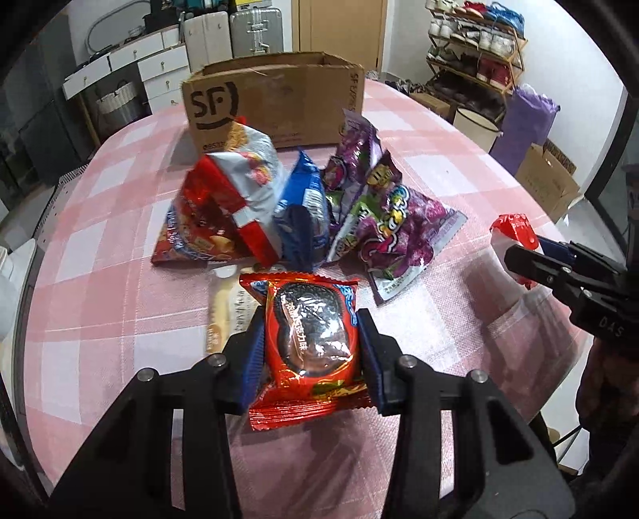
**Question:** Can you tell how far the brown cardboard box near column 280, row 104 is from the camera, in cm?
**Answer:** About 26.8 cm.

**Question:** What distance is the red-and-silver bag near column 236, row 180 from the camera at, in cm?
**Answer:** Somewhere near 15.0 cm.

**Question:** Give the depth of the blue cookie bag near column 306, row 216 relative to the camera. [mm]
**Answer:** About 145 mm.

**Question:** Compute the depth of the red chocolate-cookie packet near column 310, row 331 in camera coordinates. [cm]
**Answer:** 10.1 cm or so.

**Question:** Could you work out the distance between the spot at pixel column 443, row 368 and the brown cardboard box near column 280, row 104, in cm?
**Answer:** Roughly 33.0 cm in a straight line.

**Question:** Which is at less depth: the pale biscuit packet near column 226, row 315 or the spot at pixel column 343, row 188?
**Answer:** It looks like the pale biscuit packet near column 226, row 315 is nearer.

